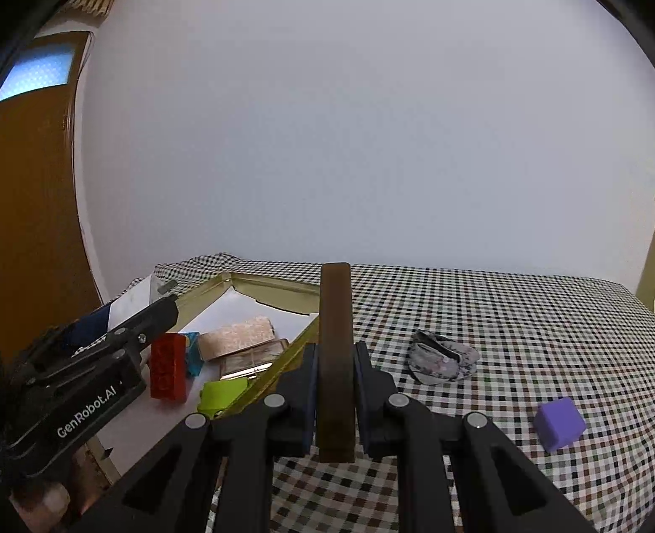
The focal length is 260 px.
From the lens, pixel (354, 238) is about 54.9cm away.
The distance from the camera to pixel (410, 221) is 49.2cm.
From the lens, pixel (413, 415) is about 6.5cm away.
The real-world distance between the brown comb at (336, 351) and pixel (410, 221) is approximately 43.5cm.
